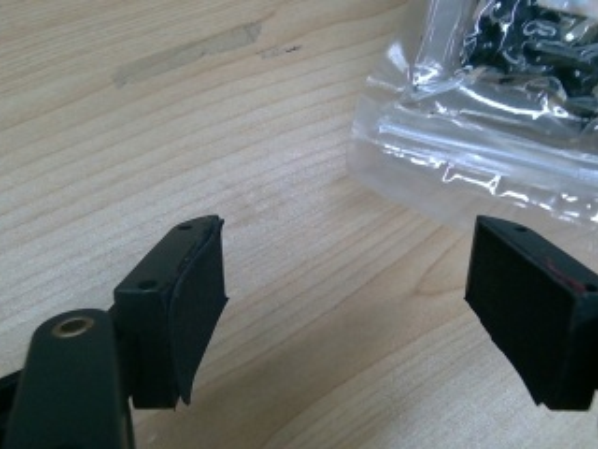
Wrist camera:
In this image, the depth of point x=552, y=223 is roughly 13.8 cm.
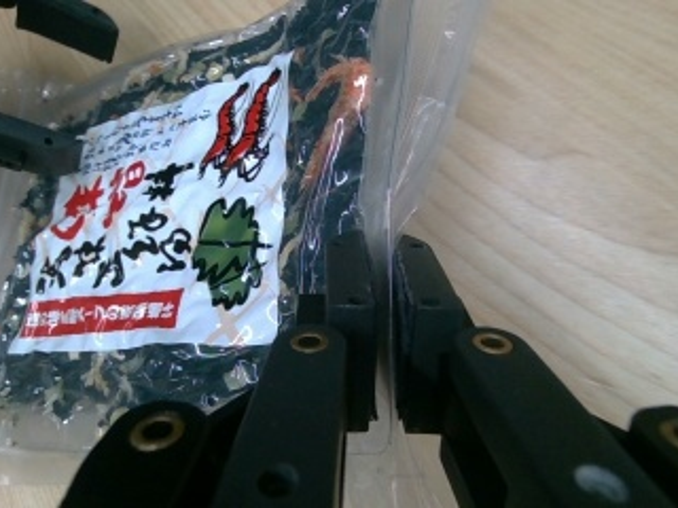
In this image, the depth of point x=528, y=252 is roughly 14.8 cm.
